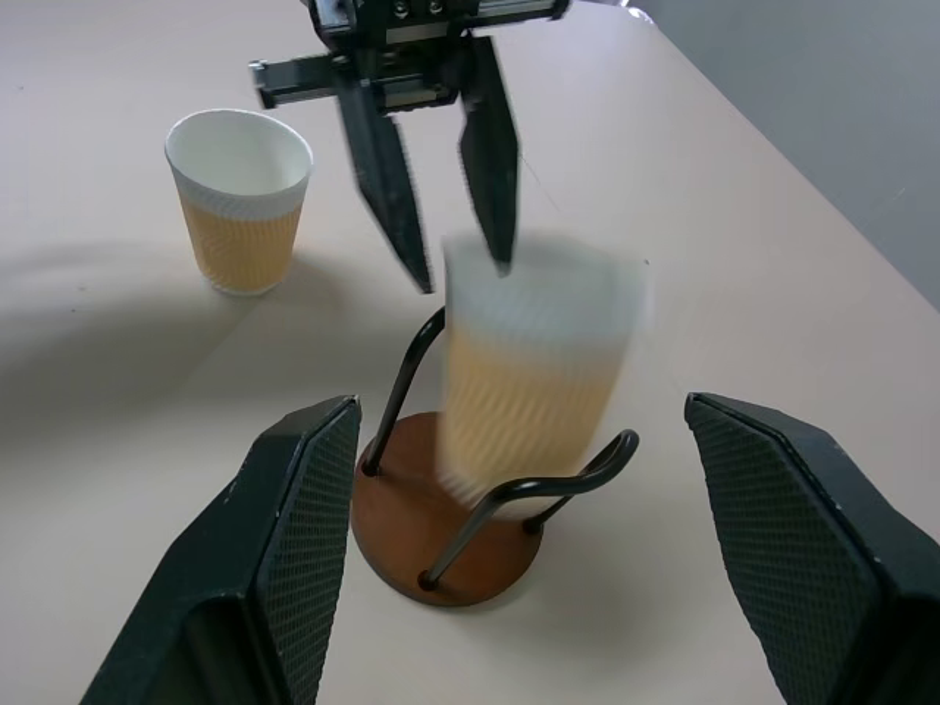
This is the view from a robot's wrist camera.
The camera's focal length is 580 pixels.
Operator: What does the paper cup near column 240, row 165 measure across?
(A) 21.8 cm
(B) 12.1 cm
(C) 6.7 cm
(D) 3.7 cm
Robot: C
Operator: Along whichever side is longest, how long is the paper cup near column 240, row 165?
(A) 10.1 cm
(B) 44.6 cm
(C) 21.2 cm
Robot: A
